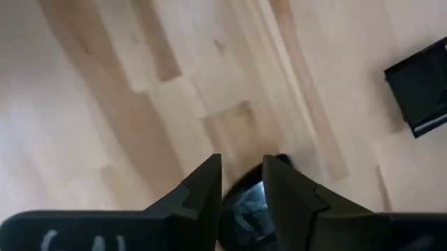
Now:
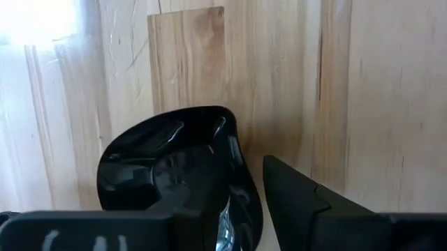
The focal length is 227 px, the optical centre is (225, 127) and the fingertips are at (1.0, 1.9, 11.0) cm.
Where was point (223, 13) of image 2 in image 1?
[249, 103]
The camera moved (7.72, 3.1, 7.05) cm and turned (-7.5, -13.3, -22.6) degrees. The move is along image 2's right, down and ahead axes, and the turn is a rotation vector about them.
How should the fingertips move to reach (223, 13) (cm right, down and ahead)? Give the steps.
In image 1: (249, 103)
Lens distortion: small
Without the rotation = (249, 103) rotated by (7.5, 13.3, 22.6) degrees = (319, 94)
Parallax in x = 319 − 223 = 96 px
Pixels from centre = 319 − 225 = 94 px
Depth = (focal length × move right − pixels from centre × move ahead) ÷ parallax = (227 × 7.72 − 94 × 7.05) ÷ 96 = (1752.44 − 662.7) ÷ 96 = 1089.74 ÷ 96 = 11.4 cm
Right of the camera = (x − centre x) × depth ÷ focal length = (223 − 225) × 11.4 ÷ 227 = -0.1 cm
Down from the camera = (y − centre y) × depth ÷ focal length = (13 − 127) × 11.4 ÷ 227 = -5.7 cm
From the fingertips = (right, down, depth) − fingertips = (-0.1, -5.7, 11.4) − (1.0, 1.9, 11.0) = (-1.1, -7.6, 0.4) cm
Would the fingertips close on that exact spot? no
